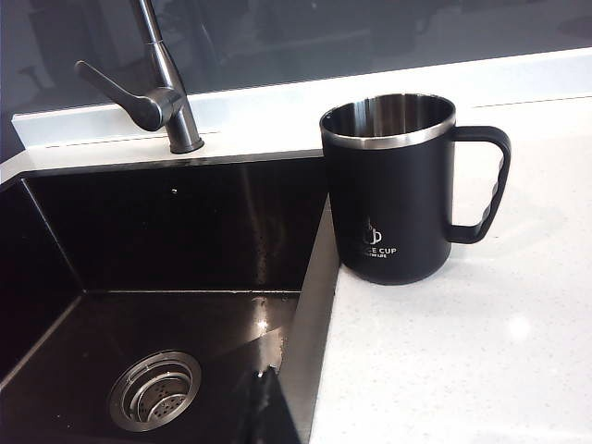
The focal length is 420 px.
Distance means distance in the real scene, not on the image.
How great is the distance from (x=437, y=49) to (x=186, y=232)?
406mm

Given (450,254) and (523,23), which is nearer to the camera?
(450,254)

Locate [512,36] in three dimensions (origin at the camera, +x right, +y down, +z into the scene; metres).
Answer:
(0.266, -0.232, 0.532)

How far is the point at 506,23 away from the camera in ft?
1.725

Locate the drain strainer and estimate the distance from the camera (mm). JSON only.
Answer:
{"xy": [155, 389], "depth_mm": 453}

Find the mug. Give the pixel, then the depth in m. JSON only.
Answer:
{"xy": [393, 185], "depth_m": 0.252}

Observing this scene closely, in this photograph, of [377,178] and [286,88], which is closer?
[377,178]

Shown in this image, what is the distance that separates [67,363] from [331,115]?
0.435 meters

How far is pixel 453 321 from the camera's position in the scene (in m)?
0.258

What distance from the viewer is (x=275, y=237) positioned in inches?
20.82

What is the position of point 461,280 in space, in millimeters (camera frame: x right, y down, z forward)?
(109, 41, 287)

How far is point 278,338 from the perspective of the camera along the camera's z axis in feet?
1.584

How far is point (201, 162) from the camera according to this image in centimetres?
51.6

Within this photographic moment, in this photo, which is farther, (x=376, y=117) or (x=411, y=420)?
(x=376, y=117)

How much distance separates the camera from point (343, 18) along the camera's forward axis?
0.552 m

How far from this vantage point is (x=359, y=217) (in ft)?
0.896

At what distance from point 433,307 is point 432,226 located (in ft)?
0.171

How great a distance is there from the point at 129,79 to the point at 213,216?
27.2cm

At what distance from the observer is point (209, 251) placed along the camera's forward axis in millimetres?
555
